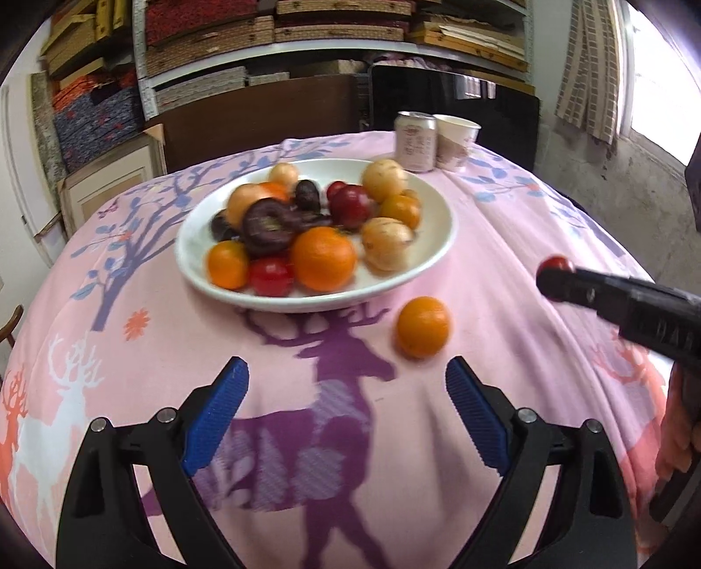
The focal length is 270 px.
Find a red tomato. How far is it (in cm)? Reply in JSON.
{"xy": [271, 277], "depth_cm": 17.3}
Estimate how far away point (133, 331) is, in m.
0.175
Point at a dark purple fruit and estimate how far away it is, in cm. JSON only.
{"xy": [307, 200], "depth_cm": 23.8}
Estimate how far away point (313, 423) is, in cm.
13.5
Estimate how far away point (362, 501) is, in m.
0.103
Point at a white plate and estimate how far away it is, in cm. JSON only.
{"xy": [437, 232], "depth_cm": 22.1}
